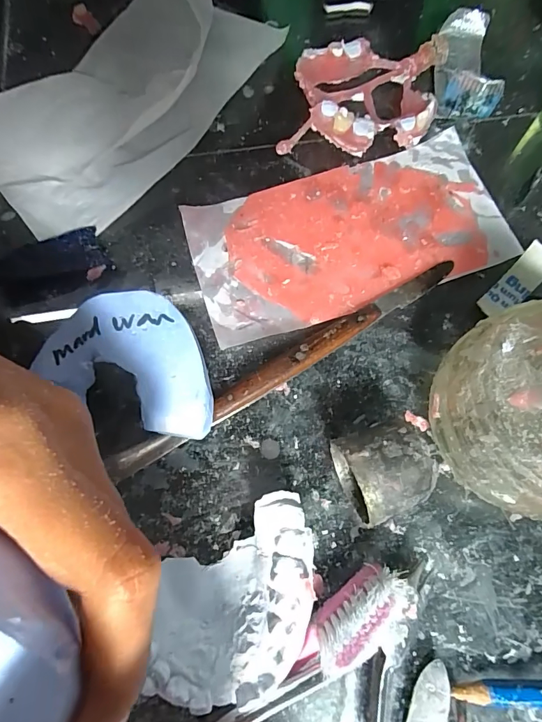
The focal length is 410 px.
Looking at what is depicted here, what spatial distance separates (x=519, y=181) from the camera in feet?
0.781

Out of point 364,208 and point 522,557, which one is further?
point 364,208

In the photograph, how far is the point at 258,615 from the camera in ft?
0.451

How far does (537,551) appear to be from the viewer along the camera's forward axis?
0.156m

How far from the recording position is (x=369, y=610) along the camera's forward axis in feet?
0.438

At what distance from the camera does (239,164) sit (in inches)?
8.47

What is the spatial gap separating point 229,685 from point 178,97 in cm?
24.5

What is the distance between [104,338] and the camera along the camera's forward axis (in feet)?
0.525

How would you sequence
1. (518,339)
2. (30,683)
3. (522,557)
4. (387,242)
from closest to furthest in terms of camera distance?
(30,683)
(518,339)
(522,557)
(387,242)

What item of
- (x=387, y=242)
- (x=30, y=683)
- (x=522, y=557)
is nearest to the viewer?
(x=30, y=683)

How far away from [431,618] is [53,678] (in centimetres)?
12.7

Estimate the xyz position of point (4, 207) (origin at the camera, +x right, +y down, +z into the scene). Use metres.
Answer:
(-0.130, -0.075, 0.208)

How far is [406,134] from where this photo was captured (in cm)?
20.2

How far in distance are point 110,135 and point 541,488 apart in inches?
9.20

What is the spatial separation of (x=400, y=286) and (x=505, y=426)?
0.264 ft

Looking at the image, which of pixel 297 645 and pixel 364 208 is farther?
pixel 364 208

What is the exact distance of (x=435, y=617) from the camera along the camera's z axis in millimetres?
151

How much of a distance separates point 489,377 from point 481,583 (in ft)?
0.266

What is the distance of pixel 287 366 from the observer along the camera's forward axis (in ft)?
0.562

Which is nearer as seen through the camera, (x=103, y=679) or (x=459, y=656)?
(x=103, y=679)

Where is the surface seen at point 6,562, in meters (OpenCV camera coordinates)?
(-0.053, 0.041, 0.086)

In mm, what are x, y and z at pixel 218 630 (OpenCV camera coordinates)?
(-18, 91, 142)

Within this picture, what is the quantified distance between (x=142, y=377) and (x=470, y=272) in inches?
5.94
